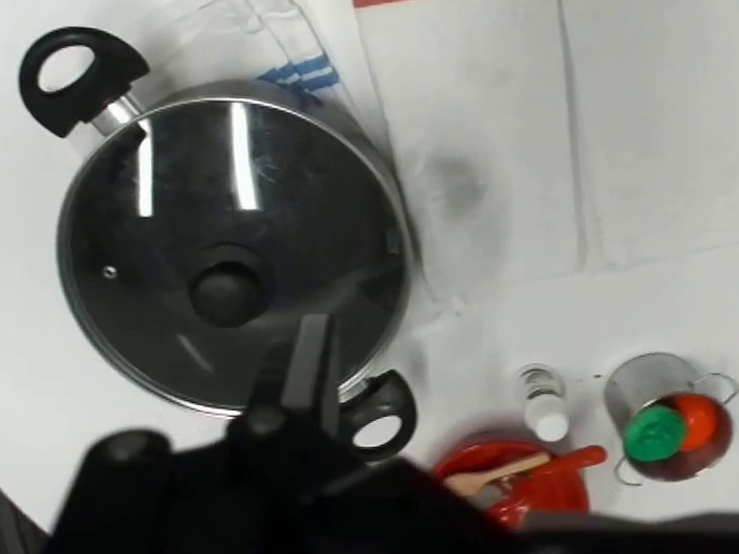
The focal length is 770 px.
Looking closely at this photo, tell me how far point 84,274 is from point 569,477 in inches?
16.92

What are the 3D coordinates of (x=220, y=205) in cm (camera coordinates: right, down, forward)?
(-9.9, -4.8, 51.8)

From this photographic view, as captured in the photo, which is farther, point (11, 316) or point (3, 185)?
point (11, 316)

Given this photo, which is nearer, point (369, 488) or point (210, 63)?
point (369, 488)

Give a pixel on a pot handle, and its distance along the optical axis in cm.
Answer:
[117, 72], 49.4 cm

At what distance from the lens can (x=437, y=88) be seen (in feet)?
1.938

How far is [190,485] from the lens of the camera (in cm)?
11.2

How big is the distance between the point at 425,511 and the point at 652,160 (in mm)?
576

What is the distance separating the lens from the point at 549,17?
0.567 meters

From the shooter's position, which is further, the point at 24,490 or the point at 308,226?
the point at 24,490

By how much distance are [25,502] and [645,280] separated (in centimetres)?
61.8

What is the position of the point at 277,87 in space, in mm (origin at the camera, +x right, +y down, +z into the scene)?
(-67, -138, 558)

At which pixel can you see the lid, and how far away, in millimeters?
(170, 214), 521 millimeters

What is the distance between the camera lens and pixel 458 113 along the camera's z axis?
599 mm

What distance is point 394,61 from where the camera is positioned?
583 millimetres

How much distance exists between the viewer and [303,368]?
135mm

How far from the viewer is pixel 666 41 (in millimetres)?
572

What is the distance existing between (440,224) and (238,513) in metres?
0.532

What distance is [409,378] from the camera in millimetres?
701
